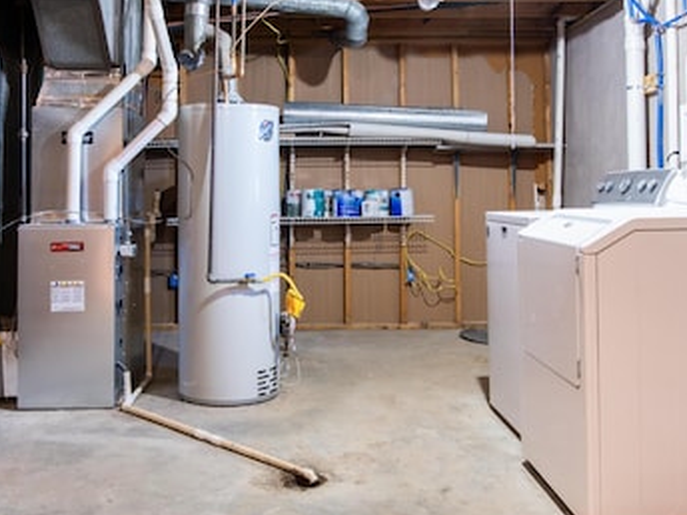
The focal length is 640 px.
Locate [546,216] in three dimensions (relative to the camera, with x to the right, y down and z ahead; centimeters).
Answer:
(82, -17, 261)

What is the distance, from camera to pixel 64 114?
129 inches

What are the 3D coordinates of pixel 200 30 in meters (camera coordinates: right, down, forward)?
(-0.80, -1.27, 3.45)

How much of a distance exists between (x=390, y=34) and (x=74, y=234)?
298 cm

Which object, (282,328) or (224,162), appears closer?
(224,162)

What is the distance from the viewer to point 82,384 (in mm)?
3237

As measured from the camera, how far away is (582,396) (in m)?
1.99

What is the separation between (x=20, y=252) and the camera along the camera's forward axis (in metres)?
3.13

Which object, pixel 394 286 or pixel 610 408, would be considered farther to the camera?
pixel 394 286

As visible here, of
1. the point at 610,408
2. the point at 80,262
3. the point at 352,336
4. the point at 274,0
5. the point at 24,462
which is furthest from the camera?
the point at 352,336

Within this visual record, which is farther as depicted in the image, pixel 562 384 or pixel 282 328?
pixel 282 328

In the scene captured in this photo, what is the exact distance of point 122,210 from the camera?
3474mm

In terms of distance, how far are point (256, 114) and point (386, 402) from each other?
5.36 feet

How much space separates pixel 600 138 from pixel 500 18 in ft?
4.07

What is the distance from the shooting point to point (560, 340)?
2.12m

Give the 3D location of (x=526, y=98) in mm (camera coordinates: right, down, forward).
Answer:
(1478, -1295, 5114)

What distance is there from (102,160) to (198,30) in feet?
2.93

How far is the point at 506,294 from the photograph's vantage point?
3009mm

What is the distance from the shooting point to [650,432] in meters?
1.99

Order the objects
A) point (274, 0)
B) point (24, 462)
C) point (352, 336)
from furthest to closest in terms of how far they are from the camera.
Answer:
point (352, 336) > point (274, 0) > point (24, 462)

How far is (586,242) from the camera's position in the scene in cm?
195

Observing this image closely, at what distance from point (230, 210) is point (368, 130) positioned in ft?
5.46

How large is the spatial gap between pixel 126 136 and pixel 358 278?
2.30 m
